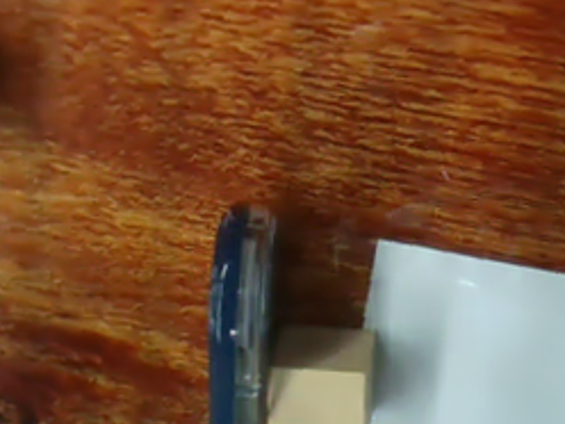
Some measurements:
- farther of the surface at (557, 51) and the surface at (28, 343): The surface at (28, 343).
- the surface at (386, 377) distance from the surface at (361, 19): 11.6 centimetres.
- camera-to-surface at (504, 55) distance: 29.6 centimetres.
